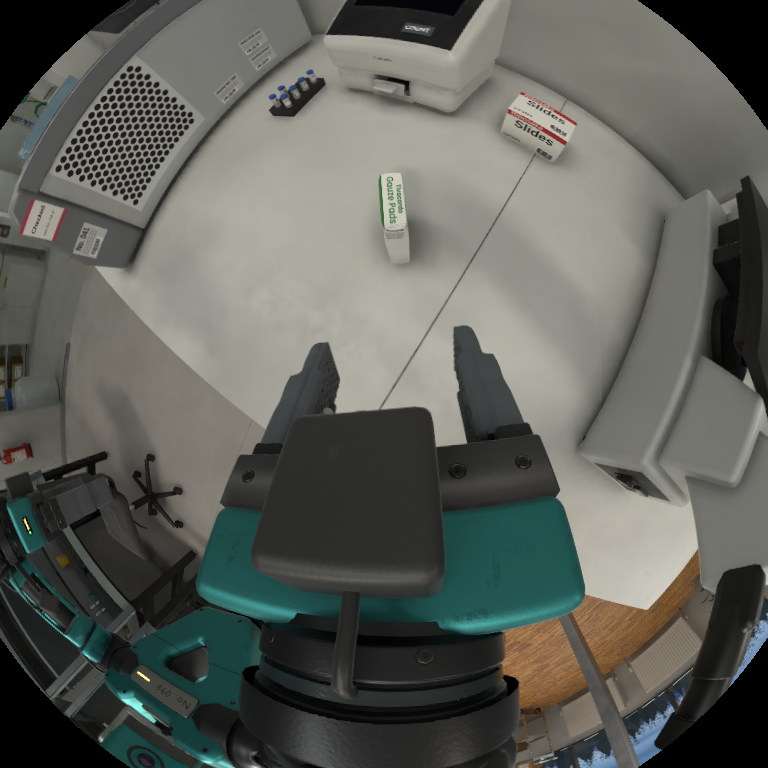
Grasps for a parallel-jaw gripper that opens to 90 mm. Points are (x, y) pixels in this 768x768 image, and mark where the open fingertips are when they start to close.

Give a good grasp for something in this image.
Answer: [[372, 216], [416, 212]]

